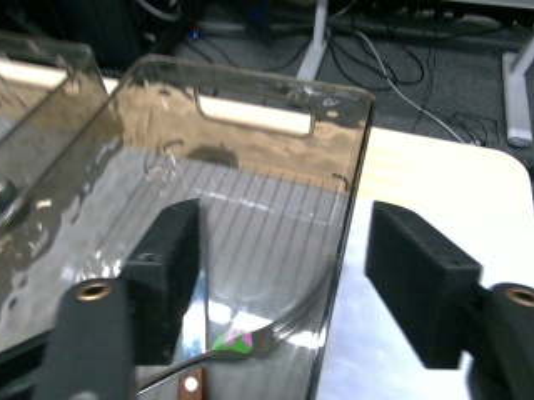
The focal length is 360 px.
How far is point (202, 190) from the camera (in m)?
0.26
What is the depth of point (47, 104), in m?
0.22
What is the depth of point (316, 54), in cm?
143.3
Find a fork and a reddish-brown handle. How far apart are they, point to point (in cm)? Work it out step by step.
Fork: at (237, 345), depth ≈ 19.8 cm
Reddish-brown handle: at (192, 379), depth ≈ 18.4 cm
Difference in the image plane ≈ 2.5 cm
Depth difference = 19.8 − 18.4 = 1.4 cm
Total distance = √(difference in the image plane² + depth difference²) = √(2.5² + 1.4²) = 2.9 cm
